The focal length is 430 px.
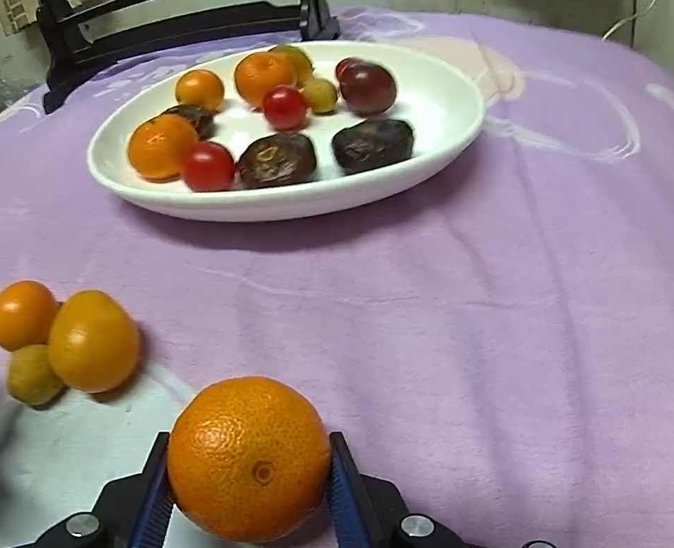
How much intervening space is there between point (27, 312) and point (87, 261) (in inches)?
2.27

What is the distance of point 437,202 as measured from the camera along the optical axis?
0.720 ft

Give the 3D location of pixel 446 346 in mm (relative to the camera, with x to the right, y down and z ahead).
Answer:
(42, 26, 158)

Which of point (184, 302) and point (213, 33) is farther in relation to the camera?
point (213, 33)

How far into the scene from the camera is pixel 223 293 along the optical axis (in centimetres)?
18.3

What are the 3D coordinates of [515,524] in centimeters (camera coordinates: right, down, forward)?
(5.9, 7.3, 11.0)

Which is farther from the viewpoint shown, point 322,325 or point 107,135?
point 107,135

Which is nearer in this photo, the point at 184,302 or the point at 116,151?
the point at 184,302

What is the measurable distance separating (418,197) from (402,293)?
0.07m

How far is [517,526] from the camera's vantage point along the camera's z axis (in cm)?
10.9

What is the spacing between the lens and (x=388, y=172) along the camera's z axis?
178 mm

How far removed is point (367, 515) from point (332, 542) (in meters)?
0.04

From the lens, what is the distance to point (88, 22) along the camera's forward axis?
0.99 m

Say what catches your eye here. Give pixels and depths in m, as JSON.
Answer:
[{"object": "plate", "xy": [453, 88], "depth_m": 0.272}]

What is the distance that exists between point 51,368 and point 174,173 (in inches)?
5.43

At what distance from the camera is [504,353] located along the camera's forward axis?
154 millimetres

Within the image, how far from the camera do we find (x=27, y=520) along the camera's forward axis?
11.0 cm

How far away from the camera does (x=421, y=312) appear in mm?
170
